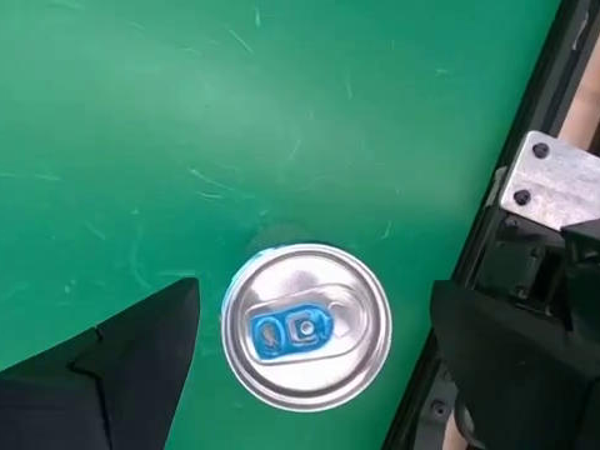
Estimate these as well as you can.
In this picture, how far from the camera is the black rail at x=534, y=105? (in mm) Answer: about 265 millimeters
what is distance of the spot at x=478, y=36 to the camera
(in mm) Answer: about 274 millimeters
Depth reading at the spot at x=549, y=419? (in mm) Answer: about 68 millimeters
